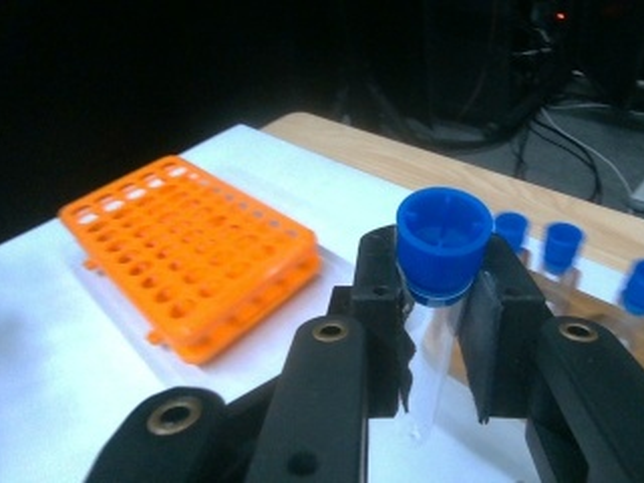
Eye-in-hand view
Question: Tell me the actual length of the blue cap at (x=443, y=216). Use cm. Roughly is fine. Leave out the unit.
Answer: 2

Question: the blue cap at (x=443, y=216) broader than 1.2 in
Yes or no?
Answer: No

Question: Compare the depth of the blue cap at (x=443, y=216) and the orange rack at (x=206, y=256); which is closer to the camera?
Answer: blue cap

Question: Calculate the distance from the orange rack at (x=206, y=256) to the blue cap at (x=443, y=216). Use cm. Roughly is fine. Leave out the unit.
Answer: 29

